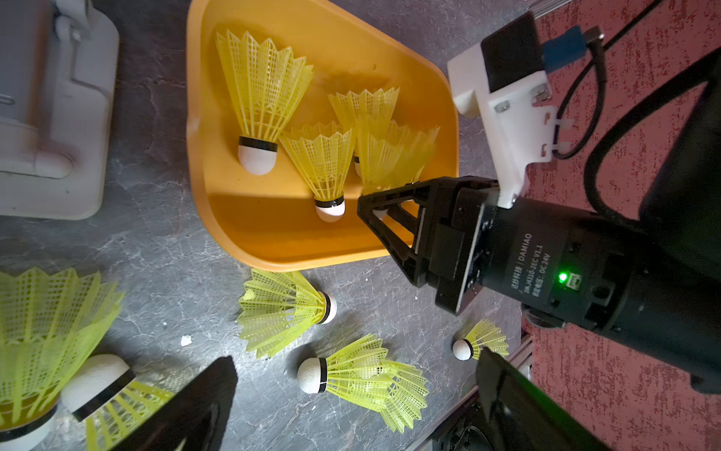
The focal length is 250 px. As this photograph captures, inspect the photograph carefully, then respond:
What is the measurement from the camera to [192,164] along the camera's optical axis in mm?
123

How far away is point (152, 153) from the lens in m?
0.164

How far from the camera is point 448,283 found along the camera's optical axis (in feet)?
0.450

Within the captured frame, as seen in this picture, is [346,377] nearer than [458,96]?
No

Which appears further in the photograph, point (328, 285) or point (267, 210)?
point (328, 285)

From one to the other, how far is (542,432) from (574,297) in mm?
83

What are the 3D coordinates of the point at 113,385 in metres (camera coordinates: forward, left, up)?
(0.137, 0.133, -0.083)

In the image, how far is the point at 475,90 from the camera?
146mm

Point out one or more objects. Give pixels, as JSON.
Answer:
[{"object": "orange-yellow storage box", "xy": [273, 241]}]

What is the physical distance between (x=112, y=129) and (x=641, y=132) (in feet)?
2.522

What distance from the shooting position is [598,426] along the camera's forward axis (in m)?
0.543

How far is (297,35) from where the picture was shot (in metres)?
0.184

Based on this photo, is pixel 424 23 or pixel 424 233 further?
pixel 424 23

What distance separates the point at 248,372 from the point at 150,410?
71mm

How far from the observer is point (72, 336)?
0.358ft

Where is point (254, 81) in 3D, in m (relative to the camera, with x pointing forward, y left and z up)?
(0.159, 0.064, 0.084)

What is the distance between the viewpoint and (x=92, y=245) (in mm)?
149

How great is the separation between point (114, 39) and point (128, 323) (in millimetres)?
159
